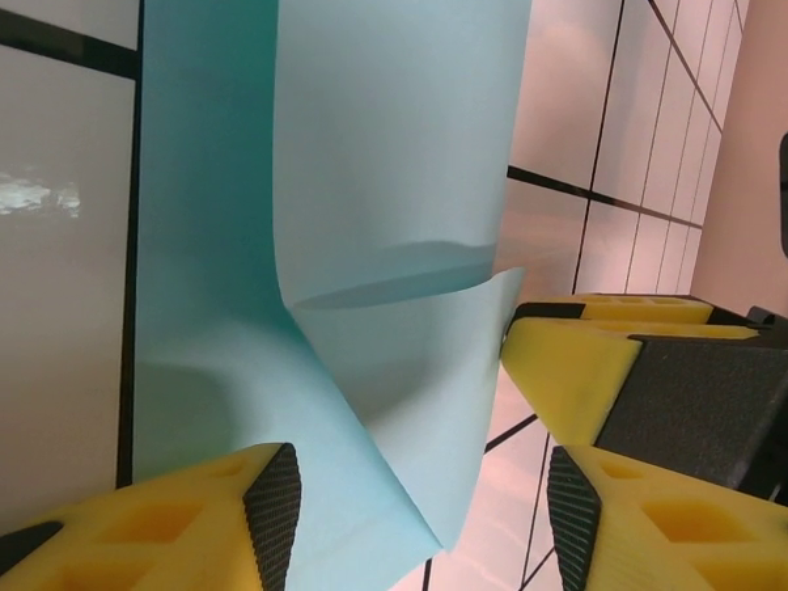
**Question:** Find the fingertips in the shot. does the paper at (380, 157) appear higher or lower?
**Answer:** higher

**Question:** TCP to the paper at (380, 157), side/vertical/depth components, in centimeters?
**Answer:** left: 1.0 centimetres / up: 4.5 centimetres / forward: 4.7 centimetres

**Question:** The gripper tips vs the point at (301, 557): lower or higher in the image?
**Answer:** higher

